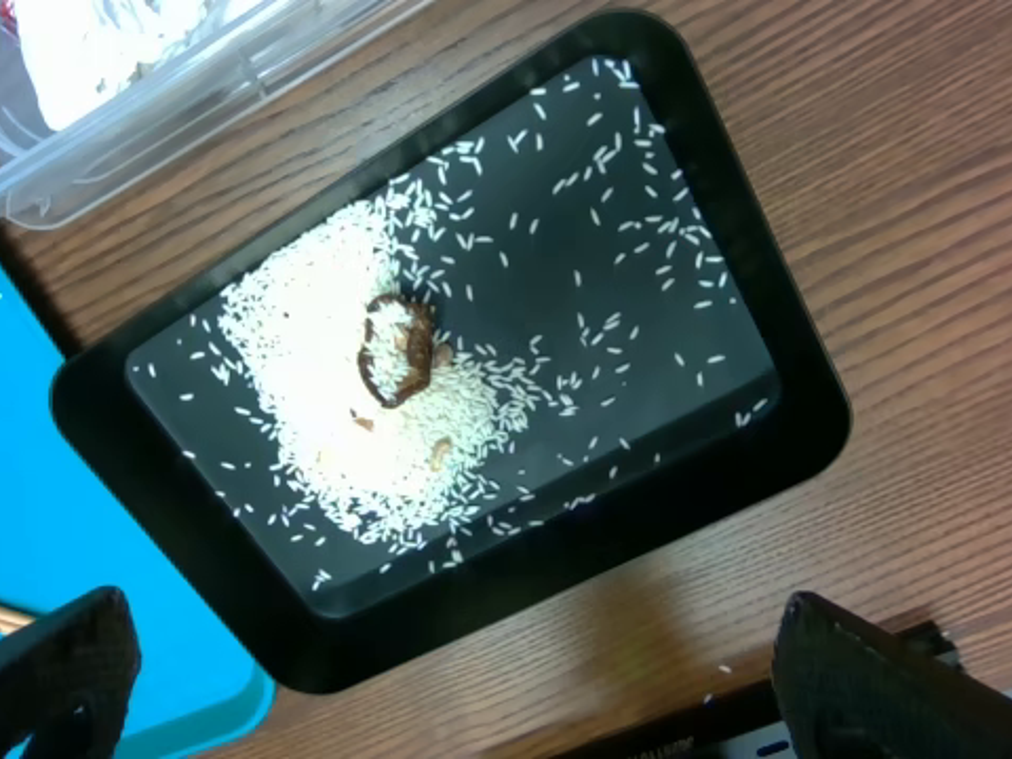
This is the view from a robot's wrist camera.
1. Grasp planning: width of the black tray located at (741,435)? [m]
approx. 0.192 meters
